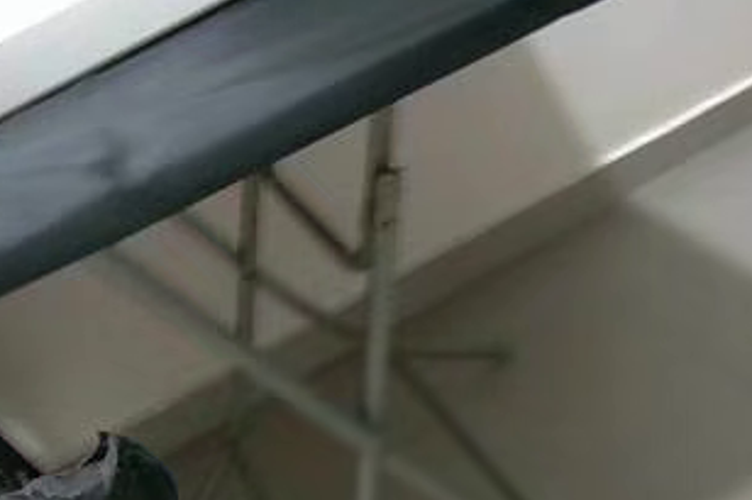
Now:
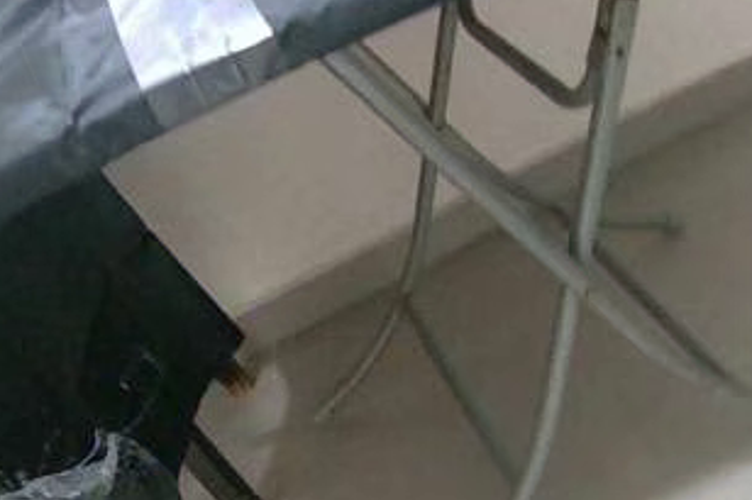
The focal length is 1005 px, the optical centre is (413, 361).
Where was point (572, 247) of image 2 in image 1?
[362, 409]
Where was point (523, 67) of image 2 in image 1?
[314, 228]
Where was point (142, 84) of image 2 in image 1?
out of view
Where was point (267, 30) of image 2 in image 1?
out of view
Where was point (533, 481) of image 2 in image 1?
out of view
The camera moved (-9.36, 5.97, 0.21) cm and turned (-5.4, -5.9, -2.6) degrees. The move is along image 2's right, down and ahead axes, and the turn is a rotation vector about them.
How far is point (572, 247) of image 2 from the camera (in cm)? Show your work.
Same point in image 1: (362, 409)
Lens distortion: small
With the camera's turn undone = (362, 409) rotated by (5.4, 5.9, 2.6) degrees = (466, 314)
Parallax in x = 466 - 572 = -106 px
Pixels from centre = 466 - 413 = 53 px
Depth = (focal length * move right - pixels from centre * move ahead) / parallax = (1005 * (-9.36) - 53 * 0.21) / (-106) = (-9406.8 - 11.13) / (-106) = -9417.93 / (-106) = 88.8 cm
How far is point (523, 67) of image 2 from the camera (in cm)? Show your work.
Same point in image 1: (314, 228)
Lens distortion: small
With the camera's turn undone = (314, 228) rotated by (5.4, 5.9, 2.6) degrees = (425, 129)
Parallax in x = 425 - 523 = -98 px
Pixels from centre = 425 - 413 = 12 px
Depth = (focal length * move right - pixels from centre * move ahead) / parallax = (1005 * (-9.36) - 12 * 0.21) / (-98) = (-9406.8 - 2.52) / (-98) = -9409.32 / (-98) = 96.0 cm
